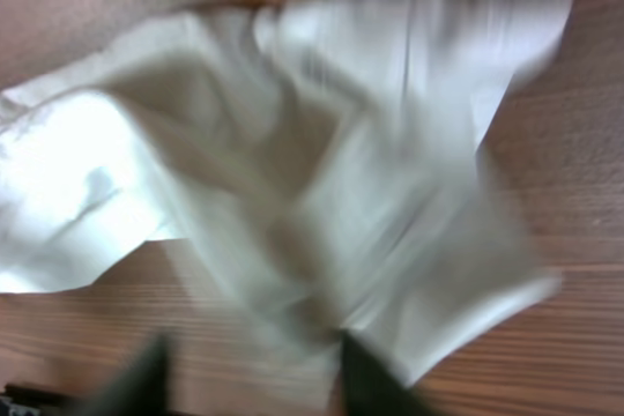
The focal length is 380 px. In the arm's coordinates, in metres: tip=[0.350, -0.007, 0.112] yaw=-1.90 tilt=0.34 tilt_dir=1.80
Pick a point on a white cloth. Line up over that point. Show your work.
White cloth: at (274, 126)
Where the gripper would land: (330, 152)
Offset right in the picture ≈ -0.030 m
Offset up in the picture ≈ 0.008 m
Picture right, in the arm's axes = (cos(yaw), sin(yaw)) = (cos(-1.90), sin(-1.90)) = (-0.323, -0.946)
Picture up, in the arm's axes = (-sin(yaw), cos(yaw)) = (0.946, -0.323)
Move = offset right · picture right + offset up · picture up = -0.030 · (-0.323, -0.946) + 0.008 · (0.946, -0.323) = (0.017, 0.026) m
Goal = tip + move = (0.350, -0.007) + (0.017, 0.026) = (0.367, 0.019) m
Distance to move = √(0.017² + 0.026²) = 0.031 m
Lined up to begin with (within 0.02 m)? 0.031 ≥ 0.02, so no
